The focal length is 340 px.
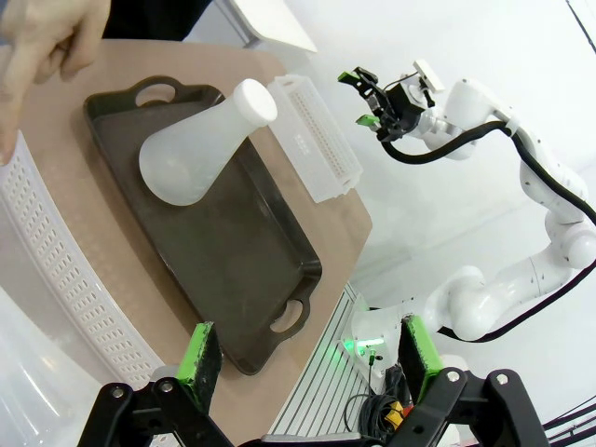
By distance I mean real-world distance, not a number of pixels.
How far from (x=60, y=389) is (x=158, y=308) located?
5.69 inches

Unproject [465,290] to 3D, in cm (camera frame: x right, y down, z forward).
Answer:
(42.1, 15.6, 77.0)

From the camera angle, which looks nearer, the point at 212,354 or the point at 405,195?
the point at 212,354

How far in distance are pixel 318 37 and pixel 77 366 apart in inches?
57.70

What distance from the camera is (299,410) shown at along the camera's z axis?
25.61 inches

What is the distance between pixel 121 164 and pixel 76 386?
25.5 centimetres

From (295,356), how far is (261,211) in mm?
241

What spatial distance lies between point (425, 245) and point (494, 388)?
155.4 centimetres

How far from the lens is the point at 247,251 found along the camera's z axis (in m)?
0.49

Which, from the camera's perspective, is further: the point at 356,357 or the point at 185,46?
the point at 356,357

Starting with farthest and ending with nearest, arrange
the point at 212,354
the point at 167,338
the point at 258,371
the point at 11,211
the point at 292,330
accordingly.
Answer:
the point at 292,330 → the point at 258,371 → the point at 167,338 → the point at 11,211 → the point at 212,354

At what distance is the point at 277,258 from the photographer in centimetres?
54.7

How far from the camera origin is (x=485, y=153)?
4.111 ft

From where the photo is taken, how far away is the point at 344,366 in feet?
2.77

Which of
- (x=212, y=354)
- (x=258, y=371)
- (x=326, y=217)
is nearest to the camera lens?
(x=212, y=354)

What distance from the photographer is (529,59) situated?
100.3cm

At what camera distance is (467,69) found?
3.741ft

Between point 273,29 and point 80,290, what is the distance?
1.05 m

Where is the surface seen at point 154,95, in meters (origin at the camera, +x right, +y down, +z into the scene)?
(-0.213, -0.197, 0.444)

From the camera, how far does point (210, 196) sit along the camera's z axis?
0.48m

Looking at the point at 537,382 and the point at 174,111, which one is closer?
the point at 174,111

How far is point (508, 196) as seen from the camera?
1.28 m

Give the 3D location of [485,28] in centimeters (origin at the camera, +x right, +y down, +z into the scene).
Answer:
(74.8, -79.5, 102.9)
